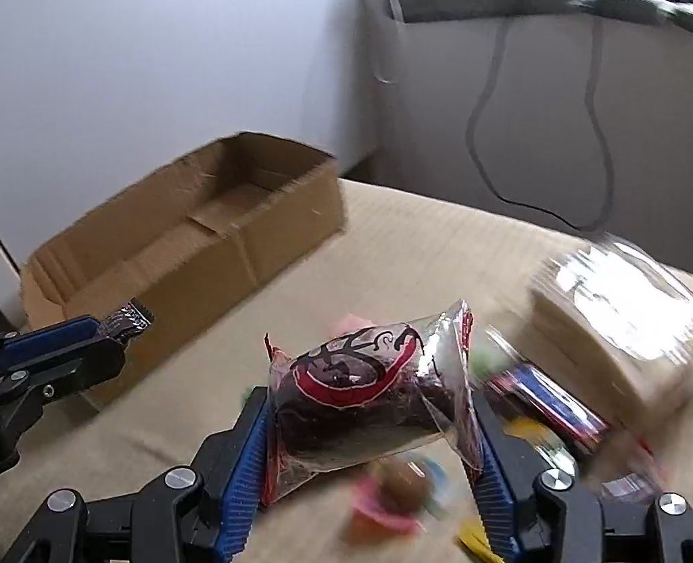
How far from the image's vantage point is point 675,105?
0.374 metres

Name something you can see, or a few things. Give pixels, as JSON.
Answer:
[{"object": "clear bagged dark snack", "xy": [361, 401]}]

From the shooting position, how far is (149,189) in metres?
0.364

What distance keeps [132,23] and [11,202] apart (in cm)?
21.7

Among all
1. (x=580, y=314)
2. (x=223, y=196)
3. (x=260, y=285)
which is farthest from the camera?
(x=223, y=196)

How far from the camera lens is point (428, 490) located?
169mm

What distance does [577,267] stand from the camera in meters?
0.224

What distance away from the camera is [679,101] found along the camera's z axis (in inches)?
14.42

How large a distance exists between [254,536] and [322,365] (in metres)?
0.126

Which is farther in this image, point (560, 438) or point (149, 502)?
point (560, 438)

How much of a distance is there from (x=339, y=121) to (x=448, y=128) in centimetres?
17.6

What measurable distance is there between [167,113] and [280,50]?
0.190 metres

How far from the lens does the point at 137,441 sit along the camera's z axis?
218 mm

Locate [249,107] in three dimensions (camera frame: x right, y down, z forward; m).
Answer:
(-0.128, -0.228, 0.500)

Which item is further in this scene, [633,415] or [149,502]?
[633,415]

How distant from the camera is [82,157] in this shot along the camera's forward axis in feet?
1.146

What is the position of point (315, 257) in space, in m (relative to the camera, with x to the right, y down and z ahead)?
(-0.024, -0.018, 0.322)

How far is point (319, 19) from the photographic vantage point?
528 mm
